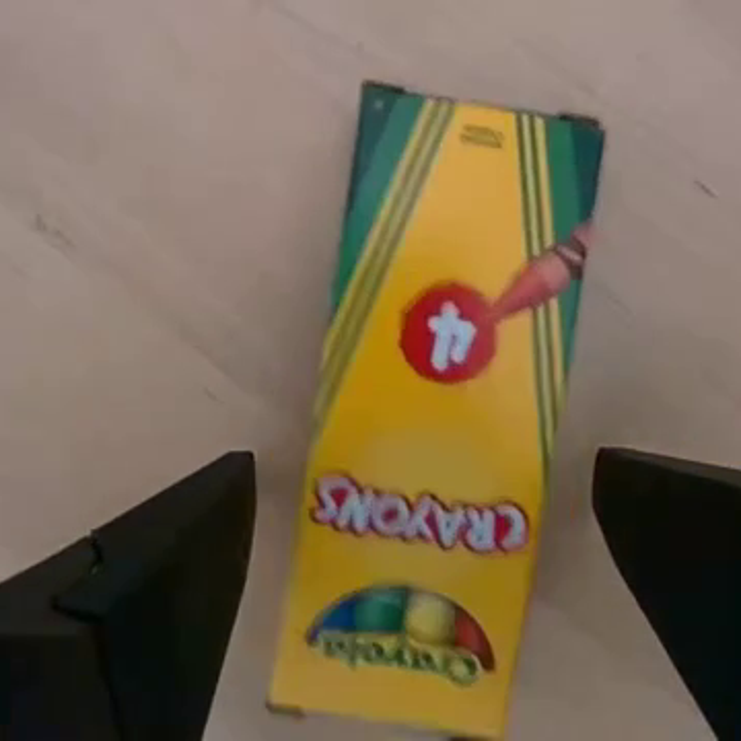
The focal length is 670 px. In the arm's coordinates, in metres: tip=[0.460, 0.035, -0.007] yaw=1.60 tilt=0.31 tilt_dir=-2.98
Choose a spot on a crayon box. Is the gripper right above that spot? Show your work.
Crayon box: pixel (447, 402)
Spot straight below the gripper: (434, 482)
Error right in the image: about 0.001 m
Error up in the image: about 0.014 m
Image right, in the arm's axes = (cos(yaw), sin(yaw)) = (cos(1.60), sin(1.60)) = (-0.029, 1.000)
Image up, in the arm's axes = (-sin(yaw), cos(yaw)) = (-1.000, -0.029)
Move = error right * image right + error up * image up = 0.001 * (-0.029, 1.000) + 0.014 * (-1.000, -0.029) = (-0.014, 0.001) m
Goal = tip + move = (0.460, 0.035) + (-0.014, 0.001) = (0.446, 0.036) m
Length of the move = sqrt((-0.014)^2 + 0.001^2) = 0.014 m
Lined up (within 0.02 m)? 0.014 < 0.02, so yes
